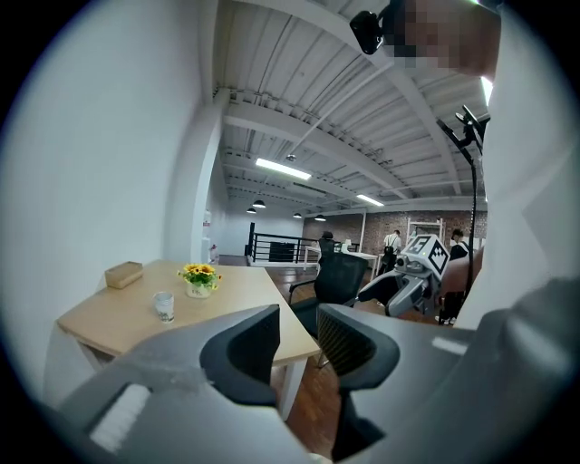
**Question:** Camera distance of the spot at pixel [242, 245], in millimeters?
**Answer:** 4646 mm

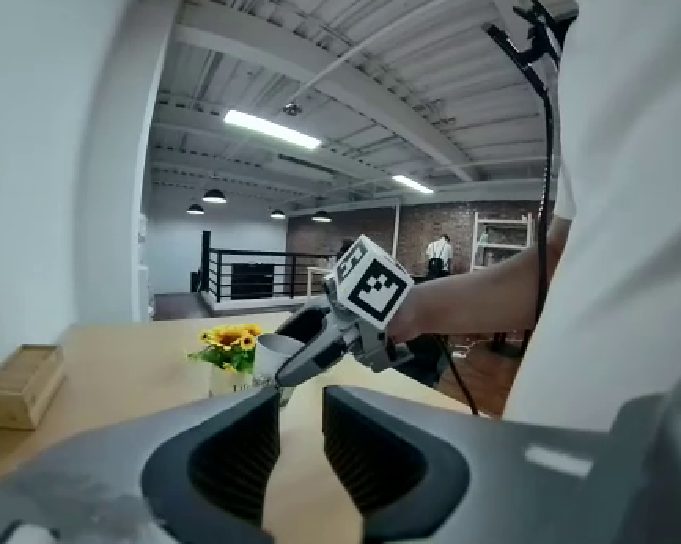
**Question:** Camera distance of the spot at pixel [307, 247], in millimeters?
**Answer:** 5081 mm

